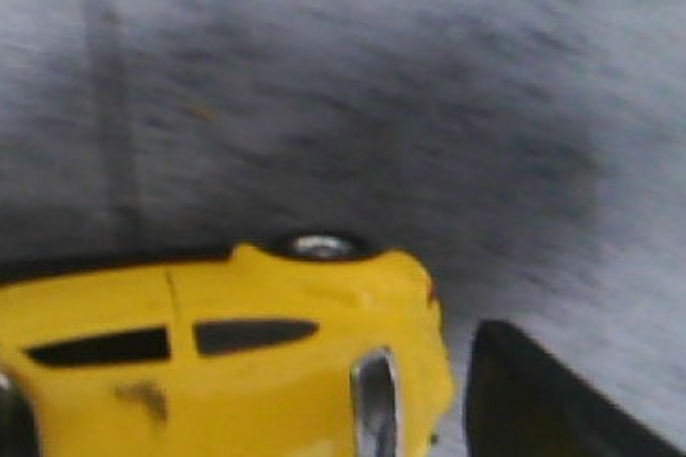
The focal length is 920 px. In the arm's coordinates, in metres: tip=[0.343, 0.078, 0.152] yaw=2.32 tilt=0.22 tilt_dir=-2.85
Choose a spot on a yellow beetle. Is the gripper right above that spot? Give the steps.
Yellow beetle: at (222, 412)
Where the gripper would land: (251, 405)
Offset right in the picture ≈ -0.004 m
Offset up in the picture ≈ 0.000 m
Picture right, in the arm's axes = (cos(yaw), sin(yaw)) = (cos(2.32), sin(2.32)) = (-0.681, 0.732)
Picture up, in the arm's axes = (-sin(yaw), cos(yaw)) = (-0.732, -0.681)
Move = offset right × picture right + offset up × picture up = -0.004 × (-0.681, 0.732) + 0.000 × (-0.732, -0.681) = (0.003, -0.003) m
Target = tip + move = (0.343, 0.078) + (0.003, -0.003) = (0.346, 0.075) m
Length of the move = √(0.003² + (-0.003)²) = 0.004 m
Lined up (within 0.02 m)? 0.004 < 0.02, so yes
